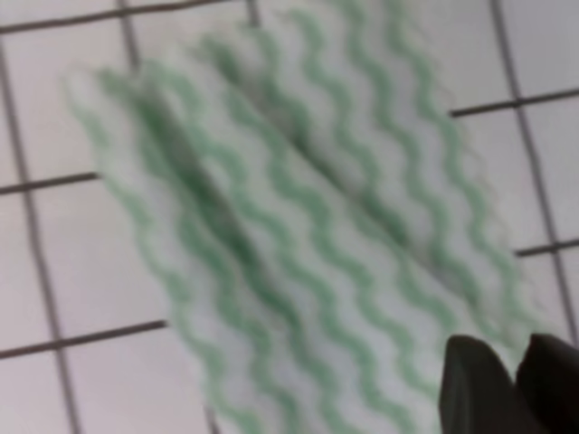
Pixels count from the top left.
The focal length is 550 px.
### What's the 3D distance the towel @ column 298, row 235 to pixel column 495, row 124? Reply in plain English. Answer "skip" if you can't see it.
approx 8.3 centimetres

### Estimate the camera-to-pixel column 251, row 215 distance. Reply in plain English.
The depth is 19.2 centimetres.

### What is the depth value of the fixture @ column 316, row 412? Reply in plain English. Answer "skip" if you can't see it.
skip

